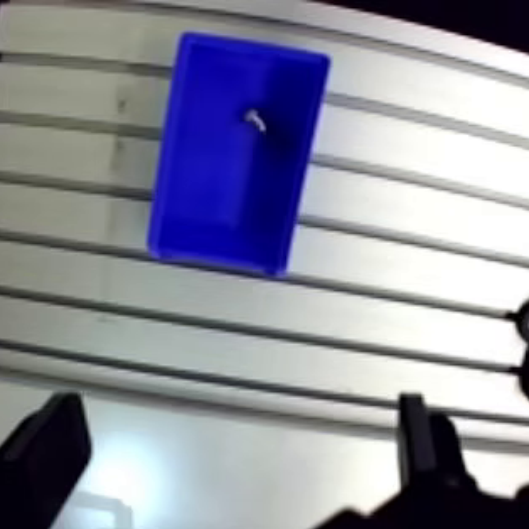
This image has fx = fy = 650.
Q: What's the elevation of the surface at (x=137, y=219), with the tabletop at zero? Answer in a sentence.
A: Its height is 0 mm.
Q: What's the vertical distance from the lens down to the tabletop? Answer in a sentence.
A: It's 514 mm up.
